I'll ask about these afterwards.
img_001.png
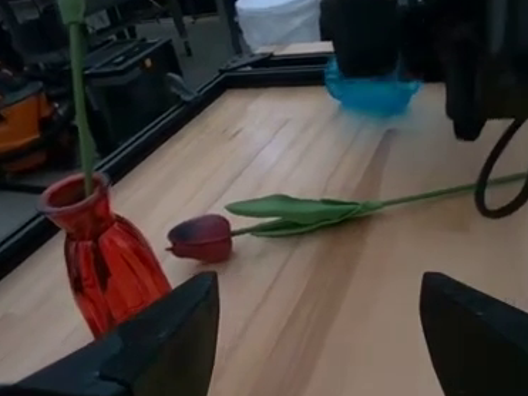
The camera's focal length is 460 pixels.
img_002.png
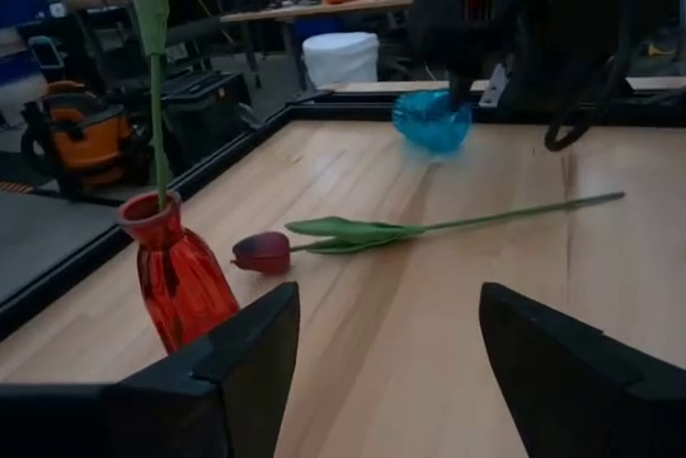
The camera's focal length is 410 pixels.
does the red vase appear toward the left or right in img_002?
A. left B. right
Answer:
A
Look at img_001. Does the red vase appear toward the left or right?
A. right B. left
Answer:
B
